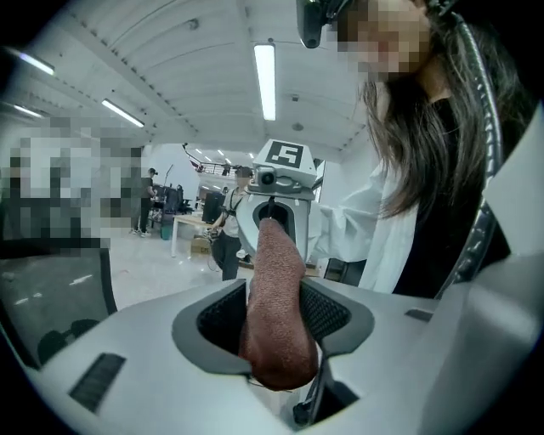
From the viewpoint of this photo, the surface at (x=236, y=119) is 2.4 m away.
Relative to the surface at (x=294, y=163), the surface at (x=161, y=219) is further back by 2.6 m.
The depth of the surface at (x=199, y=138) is 3.0 m.
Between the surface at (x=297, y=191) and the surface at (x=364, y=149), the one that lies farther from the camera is the surface at (x=364, y=149).
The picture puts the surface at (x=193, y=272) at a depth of 1.8 m.
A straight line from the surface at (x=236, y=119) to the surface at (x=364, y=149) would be 2.7 m long.
